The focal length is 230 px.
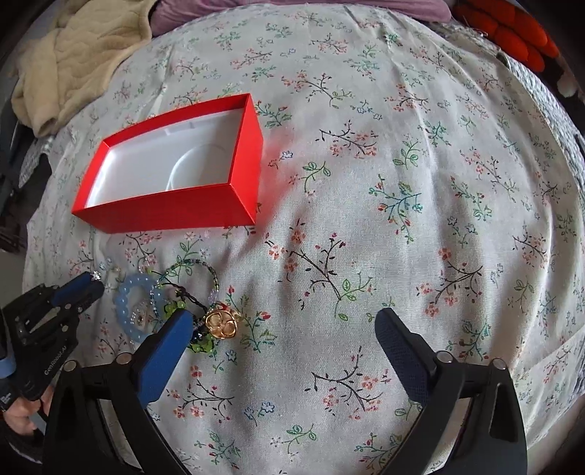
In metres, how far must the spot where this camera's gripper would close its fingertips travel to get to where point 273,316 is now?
0.031

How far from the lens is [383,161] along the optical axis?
0.570 feet

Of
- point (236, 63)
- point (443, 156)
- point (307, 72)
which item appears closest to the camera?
point (443, 156)

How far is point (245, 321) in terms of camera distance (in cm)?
15.7

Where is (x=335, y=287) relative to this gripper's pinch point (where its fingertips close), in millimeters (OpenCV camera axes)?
(32, -8, 24)

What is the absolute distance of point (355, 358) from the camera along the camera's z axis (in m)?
0.136

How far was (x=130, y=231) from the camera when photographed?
188 mm

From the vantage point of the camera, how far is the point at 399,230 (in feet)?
0.514

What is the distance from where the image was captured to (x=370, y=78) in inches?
8.05

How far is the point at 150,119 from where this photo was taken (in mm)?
162

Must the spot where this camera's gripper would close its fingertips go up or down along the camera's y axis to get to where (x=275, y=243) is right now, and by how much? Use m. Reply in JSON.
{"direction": "up", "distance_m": 0.039}

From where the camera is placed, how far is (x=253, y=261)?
0.167 m

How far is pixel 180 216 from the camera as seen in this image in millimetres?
158

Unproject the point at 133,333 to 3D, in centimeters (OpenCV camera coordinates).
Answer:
(-14.0, 7.9, 16.0)

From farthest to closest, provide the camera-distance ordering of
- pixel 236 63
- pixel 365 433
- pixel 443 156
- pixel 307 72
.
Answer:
pixel 236 63 → pixel 307 72 → pixel 443 156 → pixel 365 433

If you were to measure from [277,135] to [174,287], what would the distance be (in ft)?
0.550

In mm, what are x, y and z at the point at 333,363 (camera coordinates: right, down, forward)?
(32, 80, 137)

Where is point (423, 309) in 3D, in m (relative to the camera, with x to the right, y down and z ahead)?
(0.100, 0.046, 0.140)

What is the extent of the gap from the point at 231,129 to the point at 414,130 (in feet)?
0.578

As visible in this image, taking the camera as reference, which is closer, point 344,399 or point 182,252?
point 344,399

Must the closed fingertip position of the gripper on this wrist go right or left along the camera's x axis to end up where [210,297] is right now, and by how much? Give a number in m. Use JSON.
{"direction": "left", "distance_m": 0.061}

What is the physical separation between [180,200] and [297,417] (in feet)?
0.565

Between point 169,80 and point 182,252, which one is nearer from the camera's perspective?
point 182,252

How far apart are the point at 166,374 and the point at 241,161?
130 mm

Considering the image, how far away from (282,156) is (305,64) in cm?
16.3

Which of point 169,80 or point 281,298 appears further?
point 169,80

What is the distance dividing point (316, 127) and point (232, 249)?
0.138 meters
